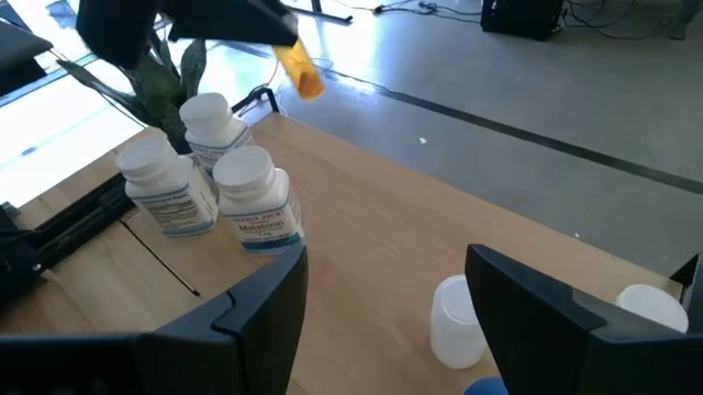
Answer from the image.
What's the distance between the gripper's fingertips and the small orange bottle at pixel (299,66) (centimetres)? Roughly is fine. I'd put it at 21 cm.
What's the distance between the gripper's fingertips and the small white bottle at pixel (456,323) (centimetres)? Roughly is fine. I'd put it at 9 cm.
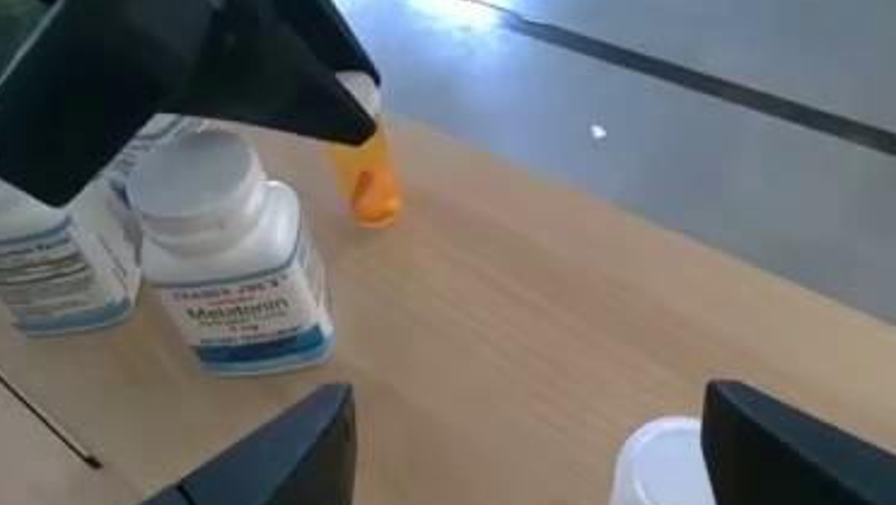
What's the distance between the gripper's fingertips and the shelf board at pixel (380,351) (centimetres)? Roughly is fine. I'd put it at 18 cm.
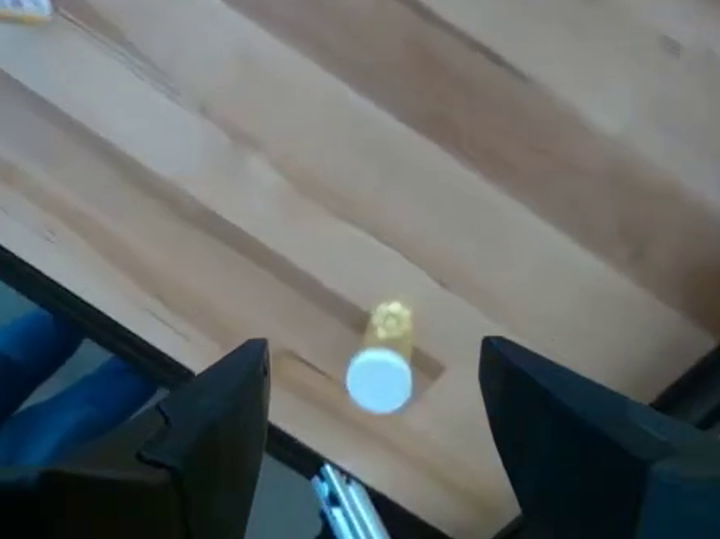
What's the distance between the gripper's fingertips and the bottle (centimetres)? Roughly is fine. I'd put it at 11 cm.
